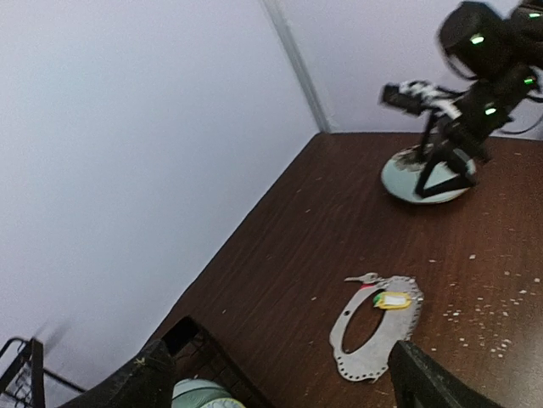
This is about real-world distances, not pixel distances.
Q: Please compute the straight-line distance between point x=420, y=49 and point x=165, y=133.
A: ~61.8 cm
Q: Tell me the distance between the camera and point x=486, y=29.
A: ~17.9 cm
Q: Between point x=355, y=71 and point x=486, y=29, what's the distance?
A: ~56.8 cm
Q: So how far away from us is point x=374, y=332 in this picture?
A: ~37.5 cm
Q: From the camera, how far is point x=420, y=49?
A: ~55.2 cm
Q: Give the 3D distance separating point x=327, y=160 and point x=374, y=332.
A: ~49.6 cm
Q: Which is nearer in depth, point x=124, y=336 or point x=355, y=71?
A: point x=124, y=336
Q: Which has the larger distance to the camera, point x=327, y=160 or point x=165, y=133?
A: point x=327, y=160
